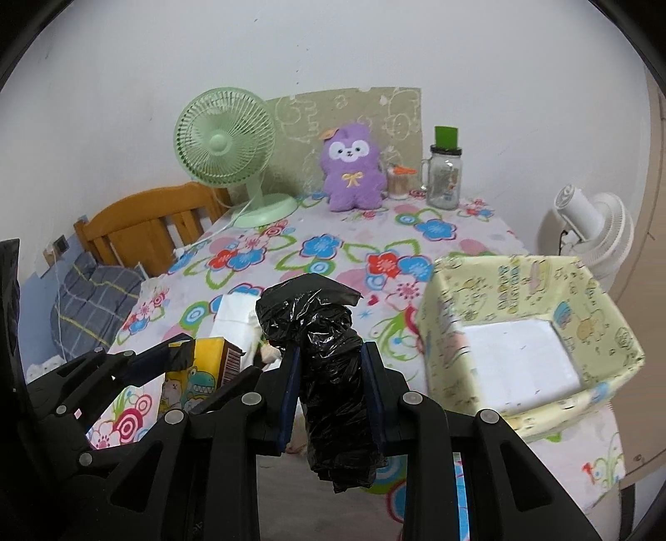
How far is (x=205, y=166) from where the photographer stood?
0.422 meters

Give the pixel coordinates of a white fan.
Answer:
[591,229]

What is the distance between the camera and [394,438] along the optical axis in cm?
6.4

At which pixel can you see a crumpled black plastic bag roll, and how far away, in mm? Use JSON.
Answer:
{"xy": [329, 366], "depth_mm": 109}

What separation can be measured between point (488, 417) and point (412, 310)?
24.3 cm

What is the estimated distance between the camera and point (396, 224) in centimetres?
47.9

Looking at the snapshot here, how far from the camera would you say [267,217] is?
1.814 feet

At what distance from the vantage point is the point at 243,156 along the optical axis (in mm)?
425

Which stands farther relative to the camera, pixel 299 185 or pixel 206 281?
pixel 299 185

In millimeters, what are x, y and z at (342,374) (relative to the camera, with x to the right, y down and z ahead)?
(5, 39, 108)

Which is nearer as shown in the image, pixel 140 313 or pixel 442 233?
pixel 140 313

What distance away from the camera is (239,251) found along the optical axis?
470 mm

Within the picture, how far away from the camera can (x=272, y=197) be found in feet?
2.068

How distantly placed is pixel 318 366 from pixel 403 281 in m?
0.261

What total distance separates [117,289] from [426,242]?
1.021 metres

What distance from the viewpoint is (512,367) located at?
0.672 feet

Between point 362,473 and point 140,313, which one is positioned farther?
point 140,313

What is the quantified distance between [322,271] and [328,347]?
278 millimetres

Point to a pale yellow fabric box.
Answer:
(600,325)

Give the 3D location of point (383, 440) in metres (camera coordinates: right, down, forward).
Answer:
(0.016, 0.045, 0.064)
